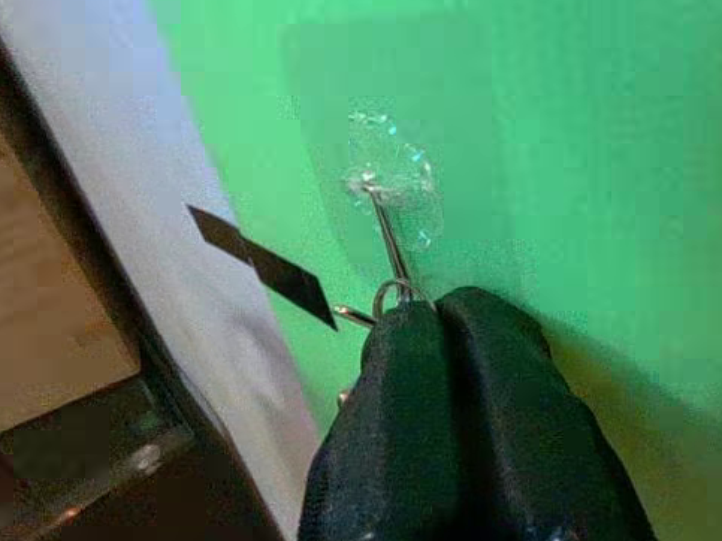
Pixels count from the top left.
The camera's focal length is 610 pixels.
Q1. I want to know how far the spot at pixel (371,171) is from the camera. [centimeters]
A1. 11.1

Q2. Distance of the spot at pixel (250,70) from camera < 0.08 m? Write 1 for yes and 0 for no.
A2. 0

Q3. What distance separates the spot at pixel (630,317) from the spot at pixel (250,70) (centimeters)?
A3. 9.4

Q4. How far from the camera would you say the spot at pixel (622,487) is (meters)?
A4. 0.064

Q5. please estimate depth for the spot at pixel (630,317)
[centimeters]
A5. 7.8

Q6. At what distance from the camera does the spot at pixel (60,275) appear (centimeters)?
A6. 62.8

